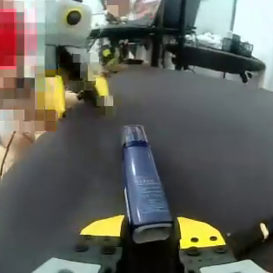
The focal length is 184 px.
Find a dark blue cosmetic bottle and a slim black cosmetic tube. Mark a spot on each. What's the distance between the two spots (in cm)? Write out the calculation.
Dark blue cosmetic bottle: pixel (143, 182), depth ≈ 12.6 cm
Slim black cosmetic tube: pixel (264, 230), depth ≈ 11.1 cm
Offset in the image plane ≈ 10.5 cm
Depth offset = 12.6 − 11.1 = 1.5 cm
Total distance = √(offset in the image plane² + depth offset²) = √(10.5² + 1.5²) = 10.6 cm
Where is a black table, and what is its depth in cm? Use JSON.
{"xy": [225, 152], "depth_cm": 21.2}
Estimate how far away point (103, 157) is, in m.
0.189
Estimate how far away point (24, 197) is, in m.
0.132
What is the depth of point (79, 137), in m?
0.215
